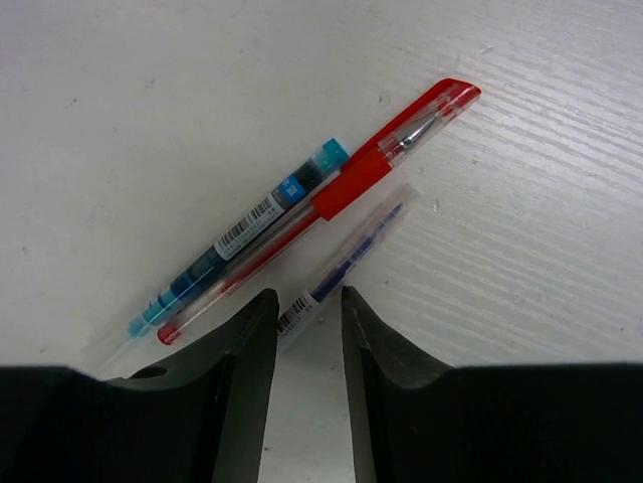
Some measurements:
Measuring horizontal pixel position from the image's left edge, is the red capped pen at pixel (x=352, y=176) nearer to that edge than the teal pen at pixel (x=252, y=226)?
no
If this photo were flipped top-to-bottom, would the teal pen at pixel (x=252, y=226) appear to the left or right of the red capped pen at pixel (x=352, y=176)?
left
